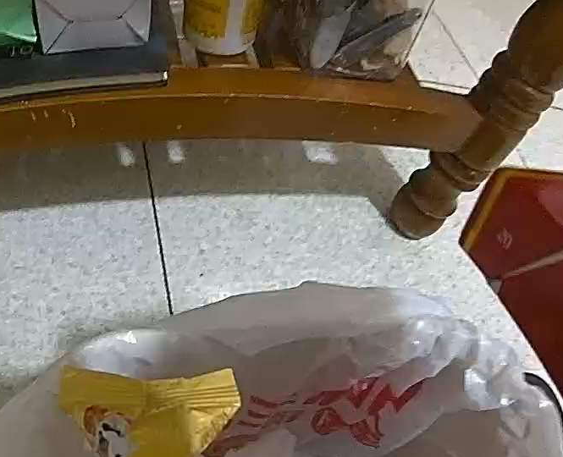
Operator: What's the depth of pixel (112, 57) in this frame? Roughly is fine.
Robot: Approximately 12 inches.
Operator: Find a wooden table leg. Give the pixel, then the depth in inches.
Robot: (506, 85), 14 inches
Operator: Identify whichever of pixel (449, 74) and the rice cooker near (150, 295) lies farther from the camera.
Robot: I can't answer that: there isn't a rice cooker in the photo.
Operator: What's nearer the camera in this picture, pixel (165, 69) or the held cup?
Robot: I don't see the held cup anywhere in the frame.
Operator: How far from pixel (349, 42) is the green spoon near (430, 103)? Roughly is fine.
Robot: I don't see any green spoon in this image.
